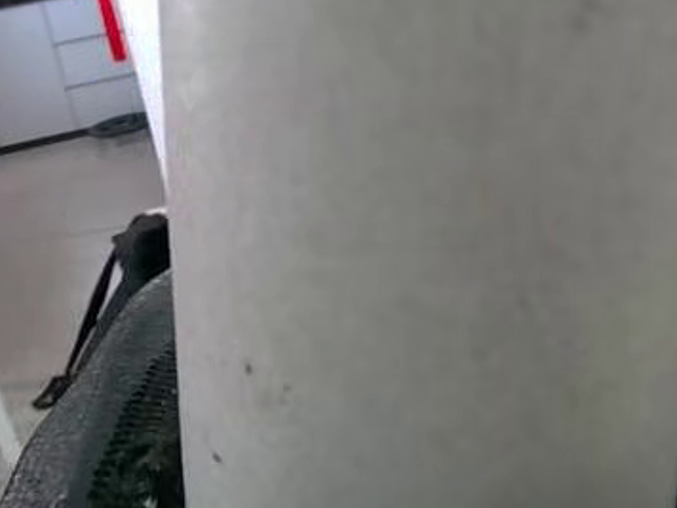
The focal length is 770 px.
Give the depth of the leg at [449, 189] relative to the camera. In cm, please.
Its depth is about 5.1cm.
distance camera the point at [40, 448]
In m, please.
About 0.065m from the camera.
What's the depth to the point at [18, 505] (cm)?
6.1cm, roughly.
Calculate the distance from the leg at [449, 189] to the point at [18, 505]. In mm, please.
roughly 41mm
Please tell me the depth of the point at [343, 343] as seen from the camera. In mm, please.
Its depth is about 52mm.
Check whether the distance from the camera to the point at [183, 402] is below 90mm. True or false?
True
